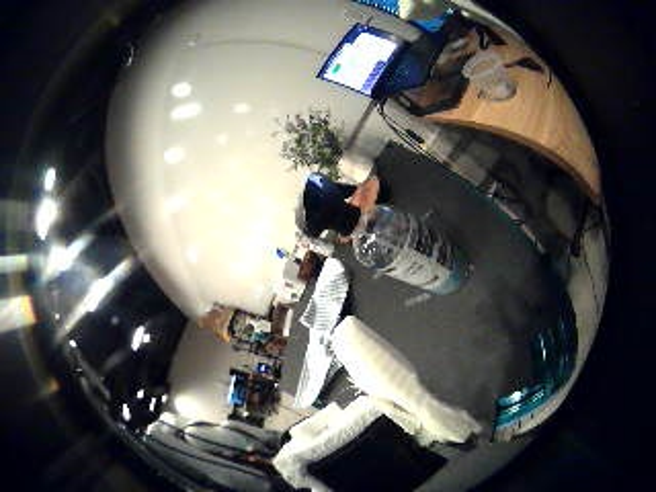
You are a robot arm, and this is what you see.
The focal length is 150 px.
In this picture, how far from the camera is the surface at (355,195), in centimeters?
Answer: 63.5 centimeters
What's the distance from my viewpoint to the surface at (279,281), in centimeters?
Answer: 95.1 centimeters
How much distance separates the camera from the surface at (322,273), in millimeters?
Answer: 734 millimeters
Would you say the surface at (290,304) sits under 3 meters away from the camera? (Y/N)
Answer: Y
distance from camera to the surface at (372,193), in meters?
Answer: 0.476 meters
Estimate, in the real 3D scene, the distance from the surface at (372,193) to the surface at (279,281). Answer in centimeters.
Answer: 77.1 centimeters
